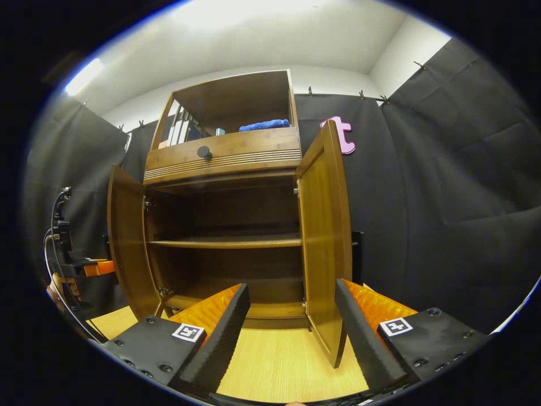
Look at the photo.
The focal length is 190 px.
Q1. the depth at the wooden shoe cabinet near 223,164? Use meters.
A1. 0.537 m.

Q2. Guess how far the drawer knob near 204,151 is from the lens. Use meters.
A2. 0.508 m.

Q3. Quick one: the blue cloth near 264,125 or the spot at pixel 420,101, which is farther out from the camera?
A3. The spot at pixel 420,101.

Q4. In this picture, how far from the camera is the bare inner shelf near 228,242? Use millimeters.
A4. 524 mm.

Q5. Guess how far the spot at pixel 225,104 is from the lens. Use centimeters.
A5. 88.1 cm.

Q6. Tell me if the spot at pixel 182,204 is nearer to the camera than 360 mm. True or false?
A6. False.

